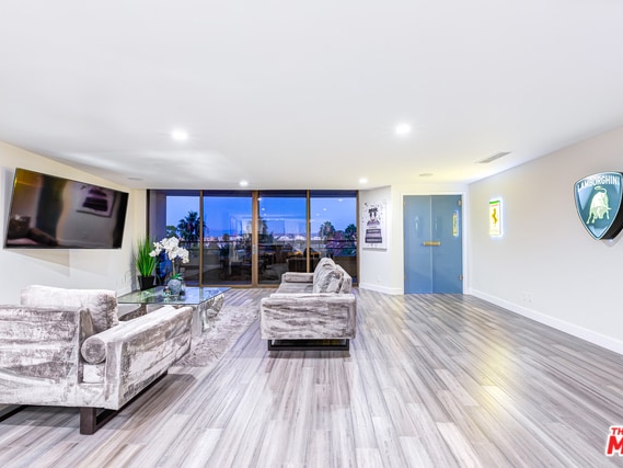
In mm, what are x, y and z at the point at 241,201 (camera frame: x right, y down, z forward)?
(-1737, -816, 7348)

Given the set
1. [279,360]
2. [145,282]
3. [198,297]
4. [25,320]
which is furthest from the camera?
[145,282]

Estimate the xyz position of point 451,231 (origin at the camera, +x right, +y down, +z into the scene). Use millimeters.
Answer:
(3010, -48, 6324)

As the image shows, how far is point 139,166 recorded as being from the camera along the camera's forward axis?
4.69 m

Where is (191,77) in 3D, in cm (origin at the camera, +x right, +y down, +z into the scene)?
(-87, -113, 213)

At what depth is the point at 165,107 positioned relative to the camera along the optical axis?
2.63 metres

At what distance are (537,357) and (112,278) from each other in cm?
702

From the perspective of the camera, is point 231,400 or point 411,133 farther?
point 411,133

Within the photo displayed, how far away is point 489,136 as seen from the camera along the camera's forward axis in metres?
3.34

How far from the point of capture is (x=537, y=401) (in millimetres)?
2221

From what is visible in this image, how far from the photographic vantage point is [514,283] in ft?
15.8

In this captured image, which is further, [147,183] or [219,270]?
[219,270]

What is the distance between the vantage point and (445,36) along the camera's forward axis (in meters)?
1.69

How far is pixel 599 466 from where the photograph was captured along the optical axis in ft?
5.26

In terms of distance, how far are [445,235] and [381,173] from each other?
2221 mm

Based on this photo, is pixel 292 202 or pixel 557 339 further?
pixel 292 202

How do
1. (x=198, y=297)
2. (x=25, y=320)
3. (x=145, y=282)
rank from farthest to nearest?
(x=145, y=282) > (x=198, y=297) > (x=25, y=320)

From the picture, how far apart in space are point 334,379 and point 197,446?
47.6 inches

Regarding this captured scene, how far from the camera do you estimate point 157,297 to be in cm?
422

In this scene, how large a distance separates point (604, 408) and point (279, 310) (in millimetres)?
2711

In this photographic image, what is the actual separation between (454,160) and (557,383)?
9.92 feet

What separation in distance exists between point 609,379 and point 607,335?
99cm

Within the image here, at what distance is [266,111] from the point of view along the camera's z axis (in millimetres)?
2695
